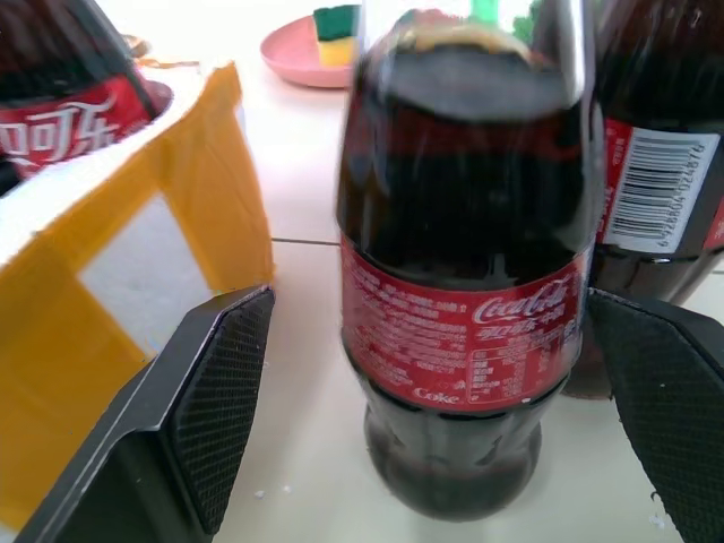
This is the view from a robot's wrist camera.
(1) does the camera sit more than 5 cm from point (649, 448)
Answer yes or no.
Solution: yes
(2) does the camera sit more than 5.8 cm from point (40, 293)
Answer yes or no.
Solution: yes
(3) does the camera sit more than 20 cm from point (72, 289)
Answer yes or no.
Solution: no
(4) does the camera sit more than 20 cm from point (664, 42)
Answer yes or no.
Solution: no
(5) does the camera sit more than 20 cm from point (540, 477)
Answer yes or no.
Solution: no
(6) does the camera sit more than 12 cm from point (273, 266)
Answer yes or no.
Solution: yes
